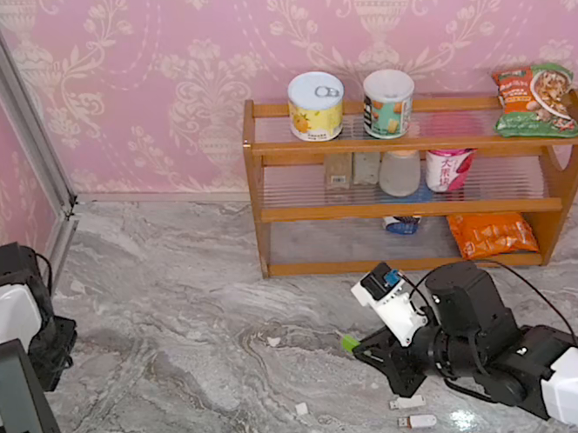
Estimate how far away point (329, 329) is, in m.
1.04
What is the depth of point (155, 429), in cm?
94.0
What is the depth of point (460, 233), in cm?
112.5
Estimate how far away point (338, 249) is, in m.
1.15
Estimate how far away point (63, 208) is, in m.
1.26
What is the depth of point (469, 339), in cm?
64.8
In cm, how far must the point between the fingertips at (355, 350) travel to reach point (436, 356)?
14.5
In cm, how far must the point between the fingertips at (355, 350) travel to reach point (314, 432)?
18.2
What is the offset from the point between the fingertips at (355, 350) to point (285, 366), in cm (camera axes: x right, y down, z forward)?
-10.5, 5.0, 17.6
